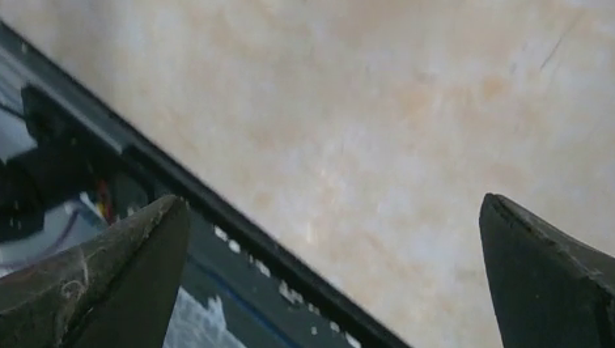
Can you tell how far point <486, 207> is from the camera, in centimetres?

14.6 cm from the camera.

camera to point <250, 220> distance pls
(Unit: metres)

The camera is 0.458 m from point <250, 220>.

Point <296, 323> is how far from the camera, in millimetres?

480 mm from the camera.

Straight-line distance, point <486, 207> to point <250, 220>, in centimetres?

It's about 32.6 cm.

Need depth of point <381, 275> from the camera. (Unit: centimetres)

Depth: 38.3 cm.

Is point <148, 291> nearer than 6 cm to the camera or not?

No.

